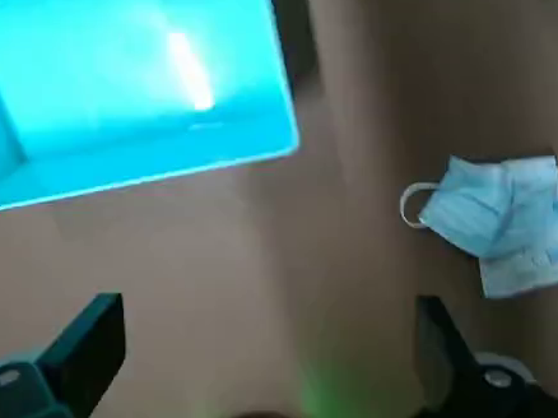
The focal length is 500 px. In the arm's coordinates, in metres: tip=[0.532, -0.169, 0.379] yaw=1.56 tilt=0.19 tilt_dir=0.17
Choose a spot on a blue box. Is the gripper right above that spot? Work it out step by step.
Blue box: pixel (85, 45)
Going straight down, the gripper lands at: (282, 102)
Offset right in the picture ≈ -0.197 m
Offset up in the picture ≈ 0.038 m
Picture right, in the arm's axes = (cos(yaw), sin(yaw)) = (cos(1.56), sin(1.56)) = (0.011, 1.000)
Picture up, in the arm's axes = (-sin(yaw), cos(yaw)) = (-1.000, 0.011)
Move = offset right · picture right + offset up · picture up = -0.197 · (0.011, 1.000) + 0.038 · (-1.000, 0.011) = (-0.040, -0.197) m
Target = tip + move = (0.532, -0.169) + (-0.040, -0.197) = (0.492, -0.366) m
Distance to move = √((-0.040)² + (-0.197)²) = 0.201 m
Lined up (within 0.02 m)? 0.201 ≥ 0.02, so no
